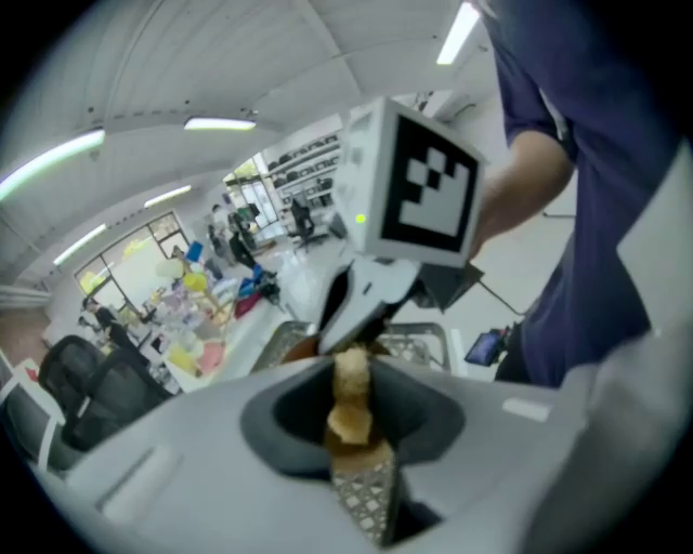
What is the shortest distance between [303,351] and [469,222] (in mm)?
165

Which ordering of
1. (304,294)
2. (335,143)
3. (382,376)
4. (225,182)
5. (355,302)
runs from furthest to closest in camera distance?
(225,182) > (335,143) > (304,294) > (355,302) > (382,376)

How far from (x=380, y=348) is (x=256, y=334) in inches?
21.11

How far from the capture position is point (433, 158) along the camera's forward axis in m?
0.068

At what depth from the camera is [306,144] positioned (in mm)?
2579

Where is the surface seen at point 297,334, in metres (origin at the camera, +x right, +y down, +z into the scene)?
(-0.187, 0.218, 0.573)

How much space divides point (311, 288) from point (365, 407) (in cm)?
205.2

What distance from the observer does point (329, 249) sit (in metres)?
2.885

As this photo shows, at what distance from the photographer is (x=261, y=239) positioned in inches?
150.25

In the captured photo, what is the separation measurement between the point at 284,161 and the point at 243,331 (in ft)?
11.786

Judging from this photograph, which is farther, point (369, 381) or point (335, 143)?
point (335, 143)

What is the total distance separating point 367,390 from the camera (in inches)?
2.78

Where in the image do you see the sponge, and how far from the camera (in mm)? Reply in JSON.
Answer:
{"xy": [350, 403], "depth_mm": 66}

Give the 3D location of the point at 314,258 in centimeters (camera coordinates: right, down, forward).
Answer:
(-57.2, -32.1, 278.3)

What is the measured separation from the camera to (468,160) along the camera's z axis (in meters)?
0.071

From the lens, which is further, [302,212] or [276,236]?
[276,236]

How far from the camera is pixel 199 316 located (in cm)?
47.6

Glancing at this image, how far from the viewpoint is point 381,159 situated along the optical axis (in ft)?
0.209
